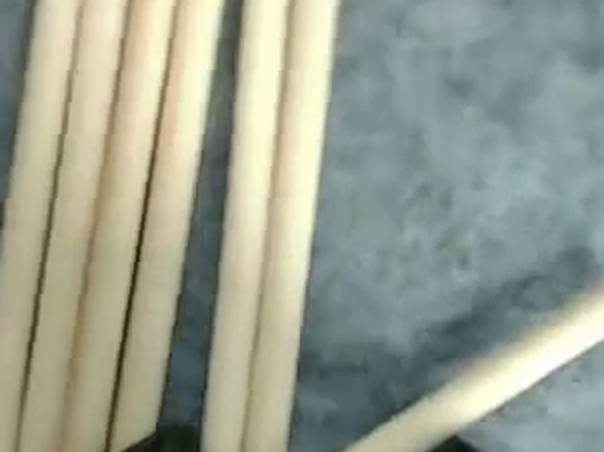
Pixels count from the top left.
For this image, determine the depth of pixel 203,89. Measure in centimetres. Approx. 11.2 centimetres.
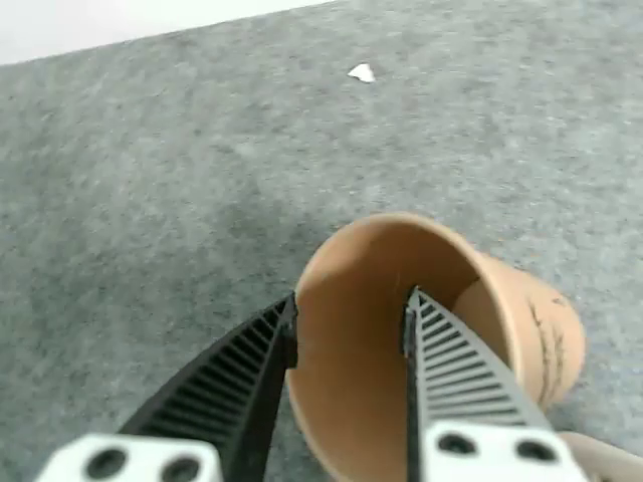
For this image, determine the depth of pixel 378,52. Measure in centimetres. Approx. 23.3 centimetres.
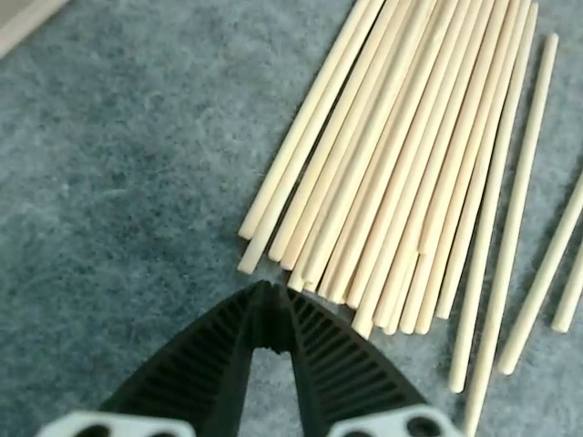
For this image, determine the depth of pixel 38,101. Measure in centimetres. Approx. 16.7 centimetres.
